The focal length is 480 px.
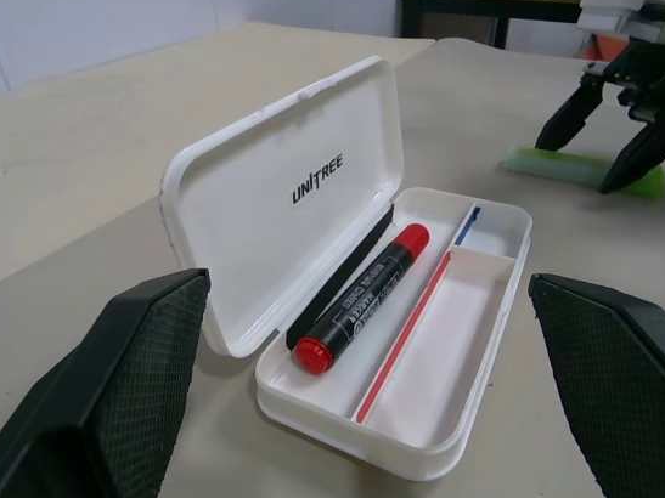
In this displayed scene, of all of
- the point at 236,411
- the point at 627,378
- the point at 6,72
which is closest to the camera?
the point at 627,378

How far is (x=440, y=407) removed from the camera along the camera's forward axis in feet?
0.624

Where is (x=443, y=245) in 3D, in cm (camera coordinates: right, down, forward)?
(6.6, -0.2, 28.4)

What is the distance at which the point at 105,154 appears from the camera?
41.4 cm

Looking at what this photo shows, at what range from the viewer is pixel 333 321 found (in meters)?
0.208

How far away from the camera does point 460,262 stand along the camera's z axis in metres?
0.261

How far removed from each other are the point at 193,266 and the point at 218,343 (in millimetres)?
33

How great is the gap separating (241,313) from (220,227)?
0.036 m

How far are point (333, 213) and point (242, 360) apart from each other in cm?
8.7

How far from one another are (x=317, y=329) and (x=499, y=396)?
8.0 cm

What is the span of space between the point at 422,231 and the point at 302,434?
0.139 m

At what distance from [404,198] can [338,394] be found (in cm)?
15.5

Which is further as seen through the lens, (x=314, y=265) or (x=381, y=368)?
(x=314, y=265)

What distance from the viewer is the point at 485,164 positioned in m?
0.381

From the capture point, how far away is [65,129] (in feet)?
1.538

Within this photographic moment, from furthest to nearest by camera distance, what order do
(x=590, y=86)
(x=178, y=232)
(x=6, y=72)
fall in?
(x=6, y=72)
(x=590, y=86)
(x=178, y=232)

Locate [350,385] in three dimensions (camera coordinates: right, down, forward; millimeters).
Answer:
(8, 58, 200)

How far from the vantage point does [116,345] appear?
6.6cm

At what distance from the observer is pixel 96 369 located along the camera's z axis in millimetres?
62

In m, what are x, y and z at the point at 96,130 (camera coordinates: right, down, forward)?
(-0.227, -0.114, 0.464)

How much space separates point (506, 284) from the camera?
0.824 ft

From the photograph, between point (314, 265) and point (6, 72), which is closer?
point (314, 265)

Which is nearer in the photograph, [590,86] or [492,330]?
[492,330]
